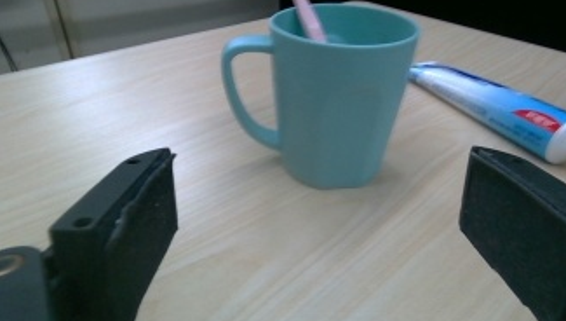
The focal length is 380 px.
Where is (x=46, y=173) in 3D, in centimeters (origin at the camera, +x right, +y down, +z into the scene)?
(-16.4, 0.9, 26.0)

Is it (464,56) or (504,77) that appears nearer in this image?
(504,77)

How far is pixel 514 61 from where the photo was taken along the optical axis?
1.493 feet

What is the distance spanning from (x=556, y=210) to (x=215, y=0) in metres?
1.754

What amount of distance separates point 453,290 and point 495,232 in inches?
4.80

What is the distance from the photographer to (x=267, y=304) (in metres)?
0.184

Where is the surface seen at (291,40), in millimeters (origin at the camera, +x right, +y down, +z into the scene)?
(5, -62, 195)

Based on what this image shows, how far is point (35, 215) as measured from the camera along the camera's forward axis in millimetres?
228

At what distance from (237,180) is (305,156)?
0.052 m

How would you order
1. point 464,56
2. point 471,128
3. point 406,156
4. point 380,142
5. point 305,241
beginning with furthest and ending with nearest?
point 464,56 → point 471,128 → point 406,156 → point 380,142 → point 305,241

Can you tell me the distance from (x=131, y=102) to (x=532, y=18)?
1.164 metres

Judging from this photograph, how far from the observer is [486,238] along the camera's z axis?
0.296ft

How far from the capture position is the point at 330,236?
0.724ft

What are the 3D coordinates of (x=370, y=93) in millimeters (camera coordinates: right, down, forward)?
(47, -36, 203)

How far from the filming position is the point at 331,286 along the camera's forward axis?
19.4 centimetres

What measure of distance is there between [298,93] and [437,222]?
4.55 inches

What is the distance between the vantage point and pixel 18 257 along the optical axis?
0.204 ft

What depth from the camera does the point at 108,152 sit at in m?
0.282

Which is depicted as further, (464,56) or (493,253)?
(464,56)

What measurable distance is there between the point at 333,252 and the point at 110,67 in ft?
1.091

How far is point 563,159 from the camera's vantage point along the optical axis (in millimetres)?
274

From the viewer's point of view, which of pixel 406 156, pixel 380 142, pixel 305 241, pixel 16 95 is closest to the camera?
pixel 305 241

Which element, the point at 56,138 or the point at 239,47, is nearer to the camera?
the point at 239,47
